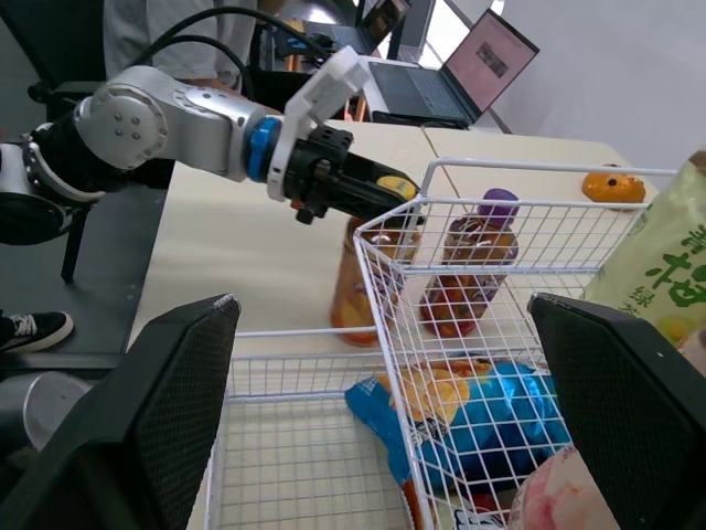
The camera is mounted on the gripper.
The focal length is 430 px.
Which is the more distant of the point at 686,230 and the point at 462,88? point at 462,88
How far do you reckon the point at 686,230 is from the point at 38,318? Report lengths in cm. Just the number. 139.8
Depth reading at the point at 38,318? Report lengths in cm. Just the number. 115.3
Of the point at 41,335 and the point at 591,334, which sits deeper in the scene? point at 41,335
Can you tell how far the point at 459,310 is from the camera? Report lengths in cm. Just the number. 42.0
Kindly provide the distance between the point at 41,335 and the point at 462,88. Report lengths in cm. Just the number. 137.1
